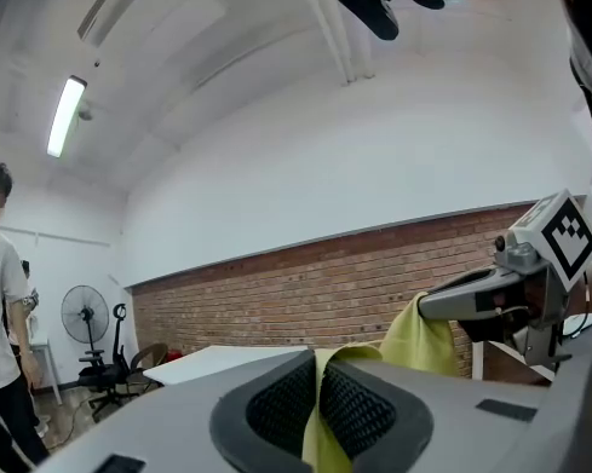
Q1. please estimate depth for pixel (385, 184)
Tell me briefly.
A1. Somewhere near 1.1 metres.

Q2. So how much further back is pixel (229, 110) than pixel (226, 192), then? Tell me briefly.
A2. Roughly 0.3 metres farther from the camera.

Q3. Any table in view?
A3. Yes

